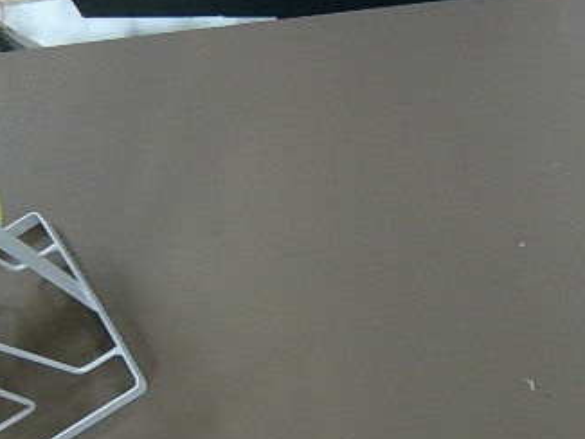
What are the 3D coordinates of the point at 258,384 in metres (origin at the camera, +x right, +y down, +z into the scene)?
(-0.020, 0.097, 0.492)

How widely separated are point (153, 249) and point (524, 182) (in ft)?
0.77

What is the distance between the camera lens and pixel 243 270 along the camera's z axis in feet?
1.70

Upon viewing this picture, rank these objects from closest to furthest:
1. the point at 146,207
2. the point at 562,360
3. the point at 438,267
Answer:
the point at 562,360
the point at 438,267
the point at 146,207

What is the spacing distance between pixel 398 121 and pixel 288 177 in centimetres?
7.9

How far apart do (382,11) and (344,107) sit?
0.243 feet

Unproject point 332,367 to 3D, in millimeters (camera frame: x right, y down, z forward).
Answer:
(23, 87, 489)

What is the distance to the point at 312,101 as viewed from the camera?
0.55 m

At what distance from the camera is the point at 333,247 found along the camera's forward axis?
51.5 cm

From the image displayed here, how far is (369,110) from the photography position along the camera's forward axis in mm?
544

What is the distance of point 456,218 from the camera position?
51.1 cm

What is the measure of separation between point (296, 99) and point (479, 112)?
0.389 ft

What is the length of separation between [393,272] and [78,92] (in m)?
0.24

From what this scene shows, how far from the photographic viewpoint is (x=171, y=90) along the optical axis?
567 mm

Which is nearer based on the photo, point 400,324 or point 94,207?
point 400,324

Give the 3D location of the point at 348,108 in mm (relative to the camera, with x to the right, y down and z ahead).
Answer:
(36, -71, 546)

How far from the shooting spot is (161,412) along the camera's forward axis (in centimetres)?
49.4

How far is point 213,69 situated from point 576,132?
239 mm

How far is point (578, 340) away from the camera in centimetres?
47.4

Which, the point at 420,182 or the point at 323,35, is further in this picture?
the point at 323,35

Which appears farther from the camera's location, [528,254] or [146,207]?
[146,207]

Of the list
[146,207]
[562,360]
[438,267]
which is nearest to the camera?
[562,360]

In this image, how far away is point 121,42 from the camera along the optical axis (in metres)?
0.58
